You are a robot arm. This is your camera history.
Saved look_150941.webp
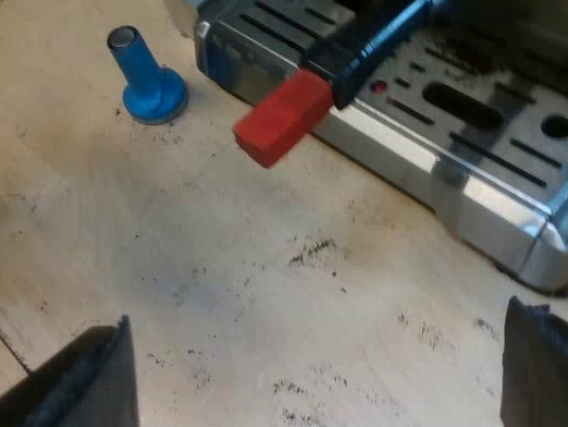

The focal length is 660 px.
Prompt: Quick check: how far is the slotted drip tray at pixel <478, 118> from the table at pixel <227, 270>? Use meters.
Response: 0.194

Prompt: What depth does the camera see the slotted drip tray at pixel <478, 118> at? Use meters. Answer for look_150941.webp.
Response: 0.416

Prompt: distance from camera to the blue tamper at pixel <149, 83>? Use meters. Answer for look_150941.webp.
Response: 0.516

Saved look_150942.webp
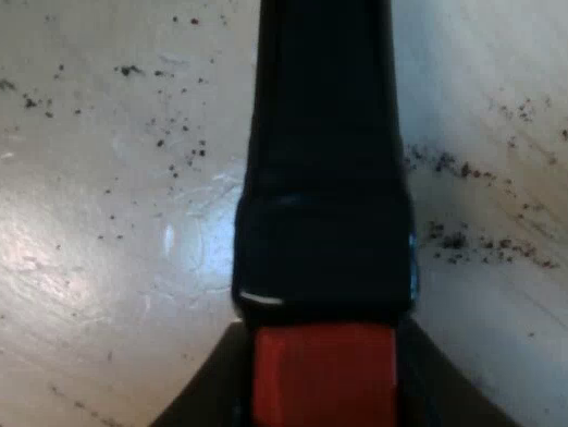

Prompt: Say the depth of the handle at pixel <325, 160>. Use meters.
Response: 0.094

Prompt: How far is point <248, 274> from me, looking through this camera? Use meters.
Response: 0.089

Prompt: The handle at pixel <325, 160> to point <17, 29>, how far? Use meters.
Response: 0.087

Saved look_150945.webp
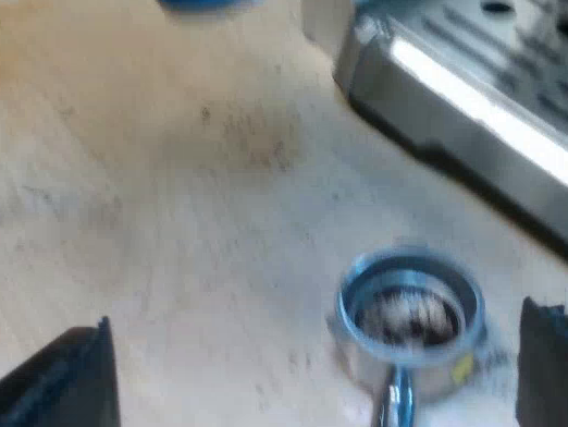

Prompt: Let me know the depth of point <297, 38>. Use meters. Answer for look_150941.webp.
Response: 0.476

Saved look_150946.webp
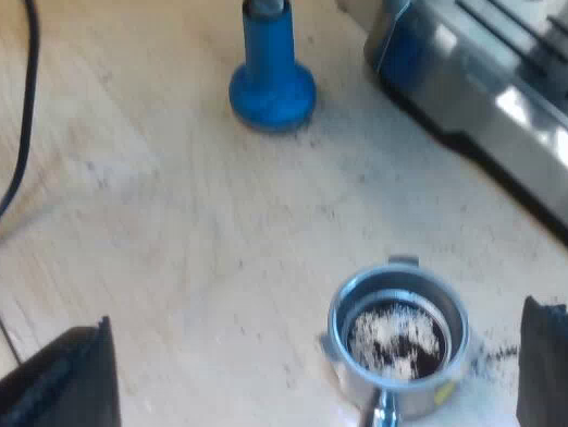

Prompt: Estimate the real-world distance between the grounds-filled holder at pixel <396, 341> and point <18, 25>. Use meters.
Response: 0.315

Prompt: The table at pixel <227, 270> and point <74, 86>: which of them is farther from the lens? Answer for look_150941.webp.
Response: point <74, 86>

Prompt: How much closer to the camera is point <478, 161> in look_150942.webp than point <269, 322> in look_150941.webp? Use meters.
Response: 0.287

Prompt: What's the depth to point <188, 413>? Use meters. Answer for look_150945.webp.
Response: 0.280

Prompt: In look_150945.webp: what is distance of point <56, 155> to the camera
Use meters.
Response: 0.377

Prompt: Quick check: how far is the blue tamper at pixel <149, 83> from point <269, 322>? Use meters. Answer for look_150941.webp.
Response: 0.211

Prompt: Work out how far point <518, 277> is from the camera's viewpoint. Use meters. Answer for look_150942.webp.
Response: 0.143

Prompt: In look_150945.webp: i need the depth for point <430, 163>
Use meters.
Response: 0.365

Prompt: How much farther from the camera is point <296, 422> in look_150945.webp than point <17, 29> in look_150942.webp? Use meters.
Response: 0.130

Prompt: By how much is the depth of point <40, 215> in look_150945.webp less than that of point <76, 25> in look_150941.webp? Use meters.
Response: 0.268

